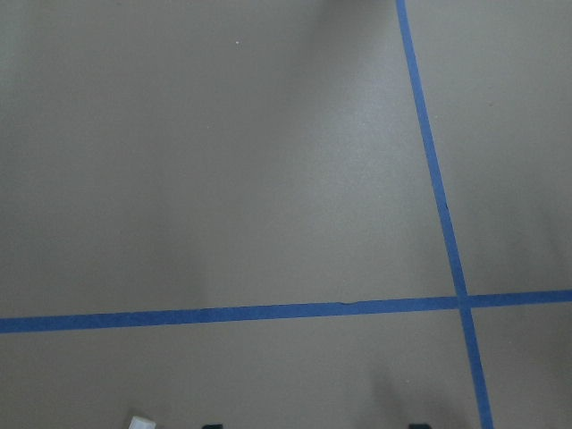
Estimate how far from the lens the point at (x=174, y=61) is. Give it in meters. 0.372 meters
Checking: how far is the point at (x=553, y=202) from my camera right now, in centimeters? 38.0 centimeters
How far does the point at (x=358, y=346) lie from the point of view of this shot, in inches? 12.4 inches
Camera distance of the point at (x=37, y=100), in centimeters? 34.1 centimeters
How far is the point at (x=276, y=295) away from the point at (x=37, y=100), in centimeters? 25.4 centimeters
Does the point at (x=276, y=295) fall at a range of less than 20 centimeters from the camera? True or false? False
